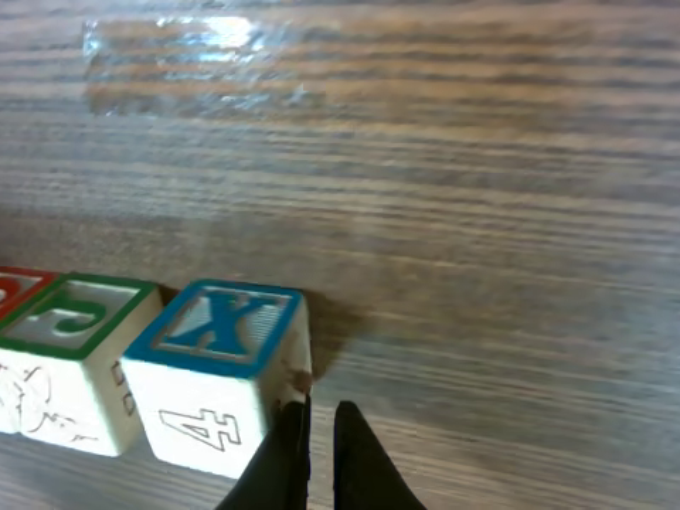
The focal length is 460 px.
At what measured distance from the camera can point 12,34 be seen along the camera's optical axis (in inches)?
3.52

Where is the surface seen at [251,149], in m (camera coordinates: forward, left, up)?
(0.090, 0.018, 0.021)

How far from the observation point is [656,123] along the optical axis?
2.88 inches

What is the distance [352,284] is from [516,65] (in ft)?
0.170

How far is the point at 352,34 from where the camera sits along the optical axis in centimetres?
7.6

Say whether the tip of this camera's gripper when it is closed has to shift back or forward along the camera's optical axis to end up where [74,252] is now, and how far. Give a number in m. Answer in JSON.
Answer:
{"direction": "forward", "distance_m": 0.020}

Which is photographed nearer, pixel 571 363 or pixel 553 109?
pixel 553 109

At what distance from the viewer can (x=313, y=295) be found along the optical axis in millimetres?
104

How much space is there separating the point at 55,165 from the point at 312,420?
91 millimetres

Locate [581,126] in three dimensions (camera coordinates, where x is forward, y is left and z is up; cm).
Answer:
(7.6, -3.9, 2.1)

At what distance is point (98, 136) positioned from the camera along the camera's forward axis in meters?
0.097

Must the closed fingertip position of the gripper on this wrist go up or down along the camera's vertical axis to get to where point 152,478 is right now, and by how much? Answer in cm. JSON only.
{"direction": "down", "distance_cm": 4.6}

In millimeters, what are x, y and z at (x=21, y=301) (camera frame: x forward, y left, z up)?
(108, 77, -11)

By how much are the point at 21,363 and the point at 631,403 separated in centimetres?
13.0

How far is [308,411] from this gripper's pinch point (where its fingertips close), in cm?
0.5

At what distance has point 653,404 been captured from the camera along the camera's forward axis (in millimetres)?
99

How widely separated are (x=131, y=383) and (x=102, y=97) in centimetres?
5.8

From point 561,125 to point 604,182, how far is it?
0.013 metres

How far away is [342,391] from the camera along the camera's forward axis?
0.117 metres

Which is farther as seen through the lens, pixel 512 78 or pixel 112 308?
pixel 112 308

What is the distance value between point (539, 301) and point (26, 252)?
0.127 metres

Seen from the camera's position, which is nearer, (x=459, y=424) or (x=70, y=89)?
(x=70, y=89)

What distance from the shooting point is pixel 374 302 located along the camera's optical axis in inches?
4.00

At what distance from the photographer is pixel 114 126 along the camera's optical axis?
0.094m

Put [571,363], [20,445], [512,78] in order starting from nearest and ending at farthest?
[512,78] < [571,363] < [20,445]

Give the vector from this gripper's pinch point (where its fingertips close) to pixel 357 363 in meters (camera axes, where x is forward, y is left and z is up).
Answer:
(0.017, -0.008, 0.008)

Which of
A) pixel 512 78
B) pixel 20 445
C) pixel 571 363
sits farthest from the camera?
pixel 20 445
